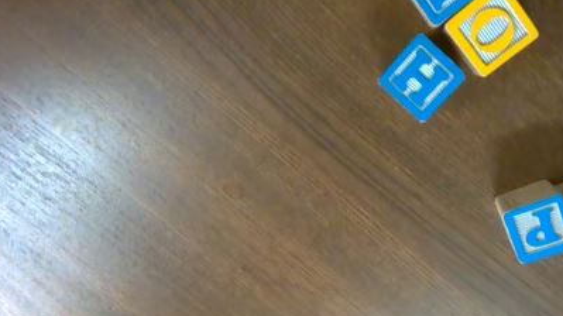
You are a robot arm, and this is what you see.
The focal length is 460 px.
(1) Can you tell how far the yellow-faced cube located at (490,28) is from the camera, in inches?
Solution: 8.0 inches
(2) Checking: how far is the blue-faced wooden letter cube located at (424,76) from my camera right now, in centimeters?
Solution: 21.5 centimeters
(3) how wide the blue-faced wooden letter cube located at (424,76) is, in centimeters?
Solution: 2.9 centimeters
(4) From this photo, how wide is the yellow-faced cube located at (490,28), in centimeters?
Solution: 3.1 centimeters
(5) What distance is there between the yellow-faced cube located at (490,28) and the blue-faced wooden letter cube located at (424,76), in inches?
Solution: 1.4 inches
